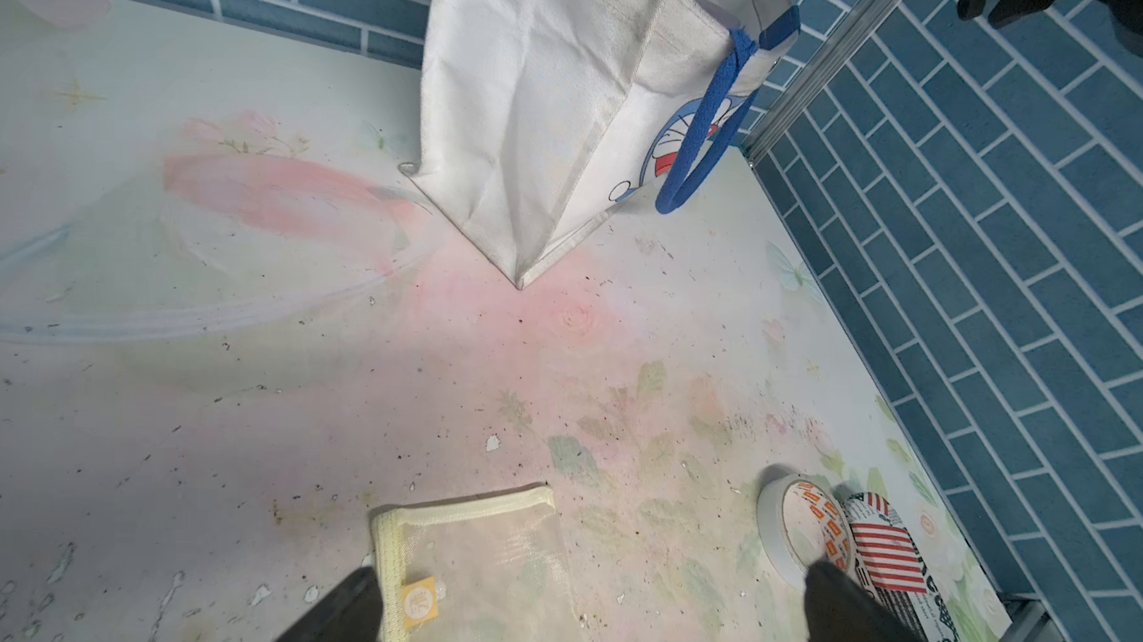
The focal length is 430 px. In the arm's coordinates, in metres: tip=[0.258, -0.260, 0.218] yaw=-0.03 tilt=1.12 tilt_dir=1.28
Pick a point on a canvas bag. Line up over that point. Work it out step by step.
Canvas bag: pixel (575, 54)
Going straight down, the gripper lands at: (422, 609)
Gap right in the picture ~ 0.006 m
Gap up in the picture ~ 0.278 m
Picture right, in the arm's axes = (cos(yaw), sin(yaw)) = (cos(-0.03), sin(-0.03)) = (1.000, -0.030)
Picture up, in the arm's axes = (-sin(yaw), cos(yaw)) = (0.030, 1.000)
Move = gap right * picture right + gap up * picture up = 0.006 * (1.000, -0.030) + 0.278 * (0.030, 1.000) = (0.014, 0.278) m
Goal = tip + move = (0.258, -0.260) + (0.014, 0.278) = (0.272, 0.018) m
Length of the move = sqrt(0.014**2 + 0.278**2) = 0.278 m
Already lined up (within 0.02 m)? 0.278 >= 0.02, so no
